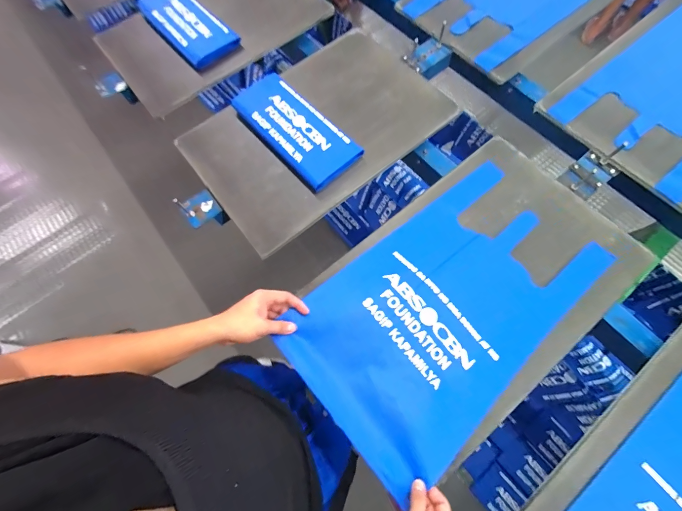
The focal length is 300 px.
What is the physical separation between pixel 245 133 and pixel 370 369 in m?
0.592

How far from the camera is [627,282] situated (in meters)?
0.563

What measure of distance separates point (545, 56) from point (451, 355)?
2.333 metres

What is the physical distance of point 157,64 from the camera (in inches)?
33.32

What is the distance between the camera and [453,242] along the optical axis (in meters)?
0.589

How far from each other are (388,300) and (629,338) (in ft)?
1.644

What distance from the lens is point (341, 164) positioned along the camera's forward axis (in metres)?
0.650

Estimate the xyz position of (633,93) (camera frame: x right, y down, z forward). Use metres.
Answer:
(0.708, -0.392, 0.715)

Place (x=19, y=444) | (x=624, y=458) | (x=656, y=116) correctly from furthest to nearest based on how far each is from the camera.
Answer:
1. (x=656, y=116)
2. (x=624, y=458)
3. (x=19, y=444)

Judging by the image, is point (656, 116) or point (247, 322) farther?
point (656, 116)

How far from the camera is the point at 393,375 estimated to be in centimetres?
48.0

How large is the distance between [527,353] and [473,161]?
413 millimetres

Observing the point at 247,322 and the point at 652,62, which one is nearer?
the point at 247,322

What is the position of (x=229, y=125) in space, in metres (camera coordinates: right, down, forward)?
(-0.271, -0.315, 0.716)

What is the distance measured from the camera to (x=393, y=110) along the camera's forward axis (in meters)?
0.728

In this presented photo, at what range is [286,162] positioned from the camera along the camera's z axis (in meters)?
0.668

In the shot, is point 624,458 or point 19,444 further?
point 624,458

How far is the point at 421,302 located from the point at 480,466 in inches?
40.34

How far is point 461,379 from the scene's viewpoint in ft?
1.580

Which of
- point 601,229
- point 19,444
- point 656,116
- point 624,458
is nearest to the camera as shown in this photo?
point 19,444

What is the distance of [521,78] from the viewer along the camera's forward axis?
80.8 centimetres

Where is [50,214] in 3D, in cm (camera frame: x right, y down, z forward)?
(-166.1, -23.5, 168.4)

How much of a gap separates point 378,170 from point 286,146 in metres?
0.218
